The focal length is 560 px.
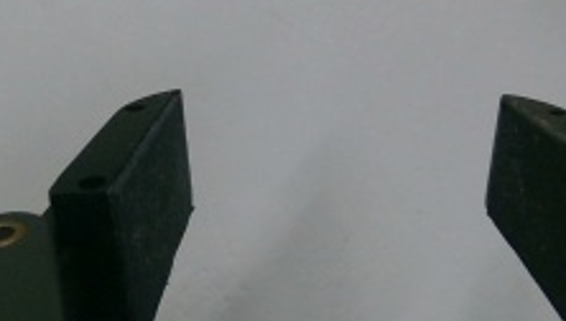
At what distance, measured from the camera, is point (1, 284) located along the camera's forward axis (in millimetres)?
65

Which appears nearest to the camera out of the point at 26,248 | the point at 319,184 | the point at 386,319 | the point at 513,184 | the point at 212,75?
the point at 26,248

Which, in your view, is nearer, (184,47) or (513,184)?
(513,184)

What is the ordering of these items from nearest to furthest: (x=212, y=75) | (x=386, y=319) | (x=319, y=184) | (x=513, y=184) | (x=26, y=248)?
(x=26, y=248), (x=513, y=184), (x=386, y=319), (x=319, y=184), (x=212, y=75)

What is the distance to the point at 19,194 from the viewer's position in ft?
0.522

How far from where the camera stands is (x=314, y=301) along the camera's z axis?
0.147 m

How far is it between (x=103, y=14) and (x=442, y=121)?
0.126 metres

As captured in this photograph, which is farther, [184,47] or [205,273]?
[184,47]

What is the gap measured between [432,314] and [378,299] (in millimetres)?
15

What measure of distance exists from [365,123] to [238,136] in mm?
42

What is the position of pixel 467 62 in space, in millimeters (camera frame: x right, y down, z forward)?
(68, -36, 200)

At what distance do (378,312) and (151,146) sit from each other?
8.7cm

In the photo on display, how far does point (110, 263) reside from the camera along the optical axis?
0.075 m

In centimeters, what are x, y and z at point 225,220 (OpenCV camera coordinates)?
(-1.6, 1.7, 15.9)

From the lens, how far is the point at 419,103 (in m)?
0.188

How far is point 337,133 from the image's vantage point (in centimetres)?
17.8

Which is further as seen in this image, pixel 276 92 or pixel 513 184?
pixel 276 92

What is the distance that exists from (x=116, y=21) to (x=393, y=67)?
10.0cm

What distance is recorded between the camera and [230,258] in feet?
0.501

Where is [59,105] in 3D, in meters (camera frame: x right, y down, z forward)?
(-0.070, -0.017, 0.177)

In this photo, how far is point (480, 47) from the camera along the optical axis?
20.5cm

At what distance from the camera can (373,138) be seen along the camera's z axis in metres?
0.178
